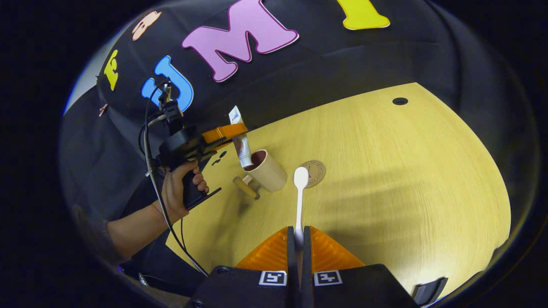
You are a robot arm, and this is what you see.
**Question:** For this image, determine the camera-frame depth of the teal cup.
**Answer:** I can't tell, because I don't see any teal cup.

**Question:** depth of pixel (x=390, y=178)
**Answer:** It's about 24.1 cm away.

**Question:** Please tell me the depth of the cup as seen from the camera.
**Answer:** The camera is 37.3 cm from the cup.

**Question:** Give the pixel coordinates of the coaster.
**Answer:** (x=315, y=172)

